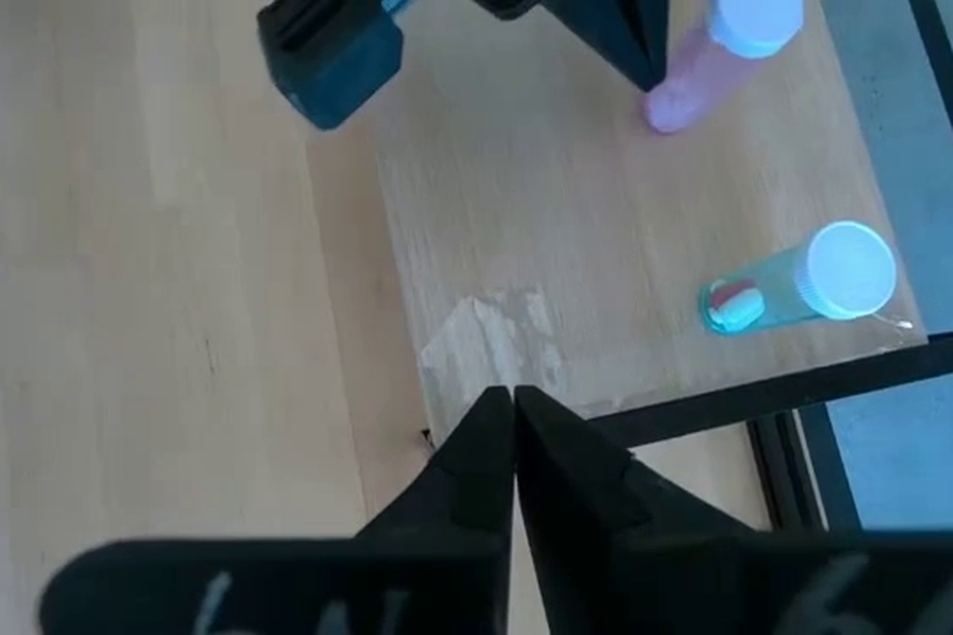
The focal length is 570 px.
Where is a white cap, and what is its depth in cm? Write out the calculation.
Location: (846, 261)
Opposite edges: (811, 308), (881, 238)
Span in the image = √((881 - 811)² + (308 - 238)²) = 99 px
Physical span ≈ 2.9 cm
Depth = focal length × physical span / span in the image = 570 × 2.9 / 99 = 16.7 cm
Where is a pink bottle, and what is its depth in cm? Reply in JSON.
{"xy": [745, 29], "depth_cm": 16.9}
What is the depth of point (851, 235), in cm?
15.9
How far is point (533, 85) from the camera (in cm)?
22.3
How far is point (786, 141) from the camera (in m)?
0.230
